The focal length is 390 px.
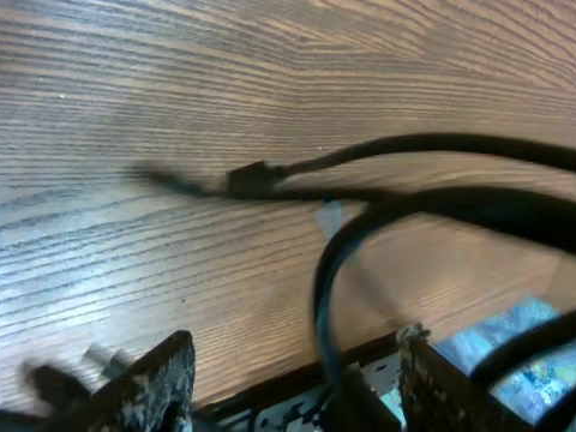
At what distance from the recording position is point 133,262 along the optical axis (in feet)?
0.779

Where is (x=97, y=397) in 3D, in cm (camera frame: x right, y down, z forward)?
(-3.0, 2.9, 6.3)

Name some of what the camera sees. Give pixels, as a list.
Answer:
- single curved strand [321, 276]

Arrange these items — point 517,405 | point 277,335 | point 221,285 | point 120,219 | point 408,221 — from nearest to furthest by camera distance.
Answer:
1. point 120,219
2. point 221,285
3. point 277,335
4. point 408,221
5. point 517,405

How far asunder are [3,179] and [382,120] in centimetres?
23.9

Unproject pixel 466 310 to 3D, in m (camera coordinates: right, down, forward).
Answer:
(0.256, 0.136, 0.549)

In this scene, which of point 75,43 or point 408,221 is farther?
point 408,221

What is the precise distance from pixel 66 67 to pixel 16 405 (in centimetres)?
20.0

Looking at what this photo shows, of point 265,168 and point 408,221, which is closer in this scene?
point 265,168

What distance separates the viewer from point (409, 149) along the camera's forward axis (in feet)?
1.076

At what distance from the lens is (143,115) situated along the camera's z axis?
0.204 meters

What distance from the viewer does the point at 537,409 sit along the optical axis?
77.3 centimetres

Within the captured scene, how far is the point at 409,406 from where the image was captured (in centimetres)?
8.7

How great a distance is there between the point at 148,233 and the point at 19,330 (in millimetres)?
85

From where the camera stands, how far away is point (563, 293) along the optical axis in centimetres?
69.9

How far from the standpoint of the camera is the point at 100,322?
0.243 meters

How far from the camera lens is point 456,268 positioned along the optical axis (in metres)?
0.474

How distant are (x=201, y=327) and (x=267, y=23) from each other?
0.209 meters
